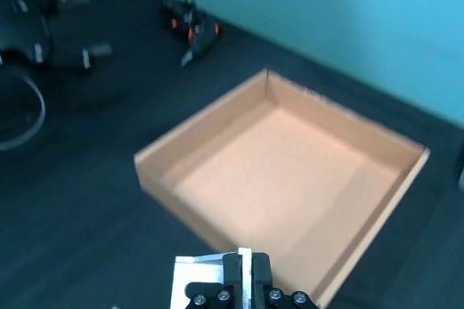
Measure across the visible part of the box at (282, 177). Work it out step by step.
Actual size ≈ 20.1 cm
Endpoints: (186, 121), (377, 232)
Size in pixels = √((377 - 186)² + (232 - 121)²) = 221 px
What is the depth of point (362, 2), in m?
0.695
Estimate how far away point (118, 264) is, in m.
0.290
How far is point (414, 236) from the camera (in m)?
0.315
